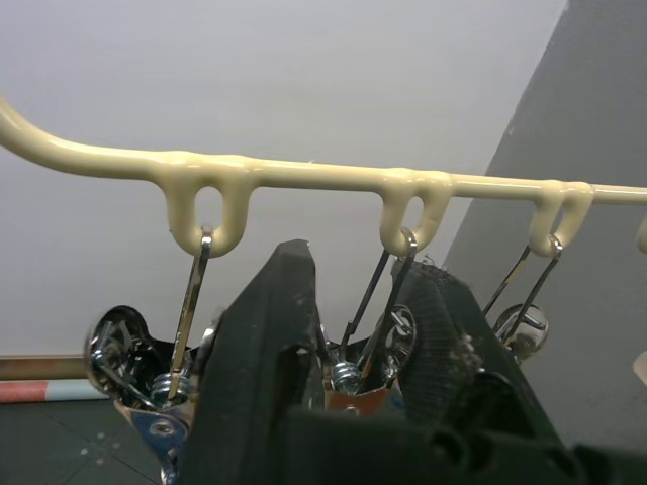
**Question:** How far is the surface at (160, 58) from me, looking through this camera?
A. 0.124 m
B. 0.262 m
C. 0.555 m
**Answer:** C

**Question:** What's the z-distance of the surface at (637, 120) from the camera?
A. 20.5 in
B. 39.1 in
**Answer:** A

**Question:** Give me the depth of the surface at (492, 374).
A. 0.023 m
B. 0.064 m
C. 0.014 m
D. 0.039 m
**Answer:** B

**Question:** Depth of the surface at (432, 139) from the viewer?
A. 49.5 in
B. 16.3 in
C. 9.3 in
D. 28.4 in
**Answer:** D

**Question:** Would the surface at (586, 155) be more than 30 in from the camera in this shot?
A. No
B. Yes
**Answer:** A

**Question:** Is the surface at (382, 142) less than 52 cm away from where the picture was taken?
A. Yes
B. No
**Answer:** B

